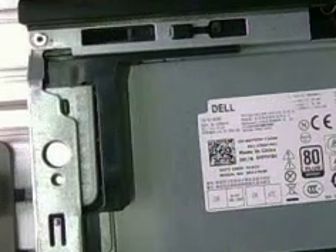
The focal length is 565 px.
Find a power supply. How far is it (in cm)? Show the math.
Position in the image: (285, 158)
Endpoints: (261, 47), (277, 251)
Apparent size = sqrt((277 - 261)^2 + (251 - 47)^2) = 205 px
Real size: about 7.8 cm
Distance = focal length * real size / apparent size = 565 * 7.8 / 205 = 21.5 cm
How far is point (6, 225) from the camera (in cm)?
36.3
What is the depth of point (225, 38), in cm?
20.8
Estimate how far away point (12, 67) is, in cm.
37.2
